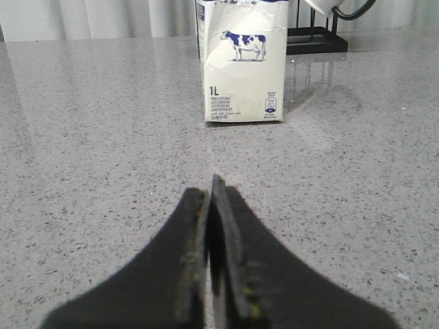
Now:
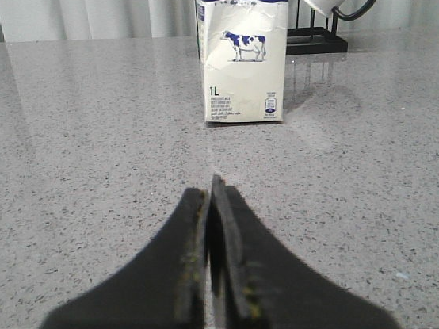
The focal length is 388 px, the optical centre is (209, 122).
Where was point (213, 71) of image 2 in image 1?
[213, 71]
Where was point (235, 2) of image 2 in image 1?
[235, 2]
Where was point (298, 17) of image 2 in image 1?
[298, 17]
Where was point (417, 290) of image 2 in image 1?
[418, 291]
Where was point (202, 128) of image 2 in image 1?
[202, 127]
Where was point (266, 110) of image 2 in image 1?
[266, 110]
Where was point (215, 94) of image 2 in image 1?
[215, 94]
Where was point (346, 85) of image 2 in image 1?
[346, 84]
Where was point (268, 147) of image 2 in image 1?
[268, 146]
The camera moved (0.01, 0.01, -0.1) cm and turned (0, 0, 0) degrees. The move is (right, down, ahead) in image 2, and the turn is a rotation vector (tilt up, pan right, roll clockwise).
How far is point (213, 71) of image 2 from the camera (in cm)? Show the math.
Match in image 1: (213, 71)
Lens distortion: small
With the camera's turn undone = (213, 71) rotated by (0, 0, 0) degrees = (213, 71)
Shift in x = 213 - 213 = 0 px, too small to triangulate
Depth by eye: about 34.1 cm
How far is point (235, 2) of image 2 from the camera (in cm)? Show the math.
Match in image 1: (235, 2)
Lens distortion: small
With the camera's turn undone = (235, 2) rotated by (0, 0, 0) degrees = (235, 2)
Shift in x = 235 - 235 = 0 px, too small to triangulate
Depth by eye: about 32.0 cm
